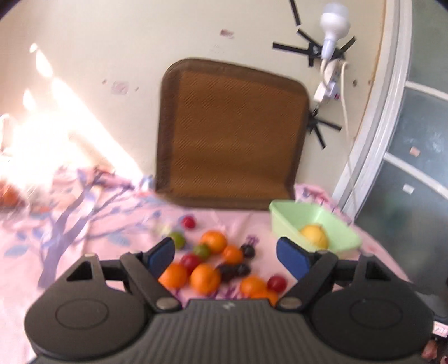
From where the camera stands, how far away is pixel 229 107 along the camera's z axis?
1.468 ft

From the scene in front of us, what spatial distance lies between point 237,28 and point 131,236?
482 millimetres

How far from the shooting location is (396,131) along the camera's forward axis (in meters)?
0.510

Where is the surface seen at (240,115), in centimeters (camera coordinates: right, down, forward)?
(2.6, -18.0, 46.4)

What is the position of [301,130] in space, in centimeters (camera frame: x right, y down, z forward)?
(20.0, -17.0, 53.4)

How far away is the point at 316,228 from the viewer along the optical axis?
356 mm

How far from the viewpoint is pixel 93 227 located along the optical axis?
279mm

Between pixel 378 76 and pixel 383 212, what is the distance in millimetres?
496

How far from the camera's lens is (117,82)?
1.153 ft

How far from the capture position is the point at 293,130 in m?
0.526

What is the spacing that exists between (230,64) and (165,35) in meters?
0.161

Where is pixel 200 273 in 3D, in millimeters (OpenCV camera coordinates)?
(-34, 96, 235)

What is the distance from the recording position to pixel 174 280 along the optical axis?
0.745 feet

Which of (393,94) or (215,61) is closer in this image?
(215,61)

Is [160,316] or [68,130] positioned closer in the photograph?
[160,316]

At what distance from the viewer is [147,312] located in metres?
0.054

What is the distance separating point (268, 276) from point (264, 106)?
37.9 centimetres

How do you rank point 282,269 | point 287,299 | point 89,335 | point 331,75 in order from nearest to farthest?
point 89,335
point 287,299
point 282,269
point 331,75

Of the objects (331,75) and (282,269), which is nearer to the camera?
(282,269)

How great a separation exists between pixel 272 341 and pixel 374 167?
29.25 inches

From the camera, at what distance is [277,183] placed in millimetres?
591

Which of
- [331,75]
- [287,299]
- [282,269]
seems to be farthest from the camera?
[331,75]

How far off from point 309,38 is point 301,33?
0.082 feet
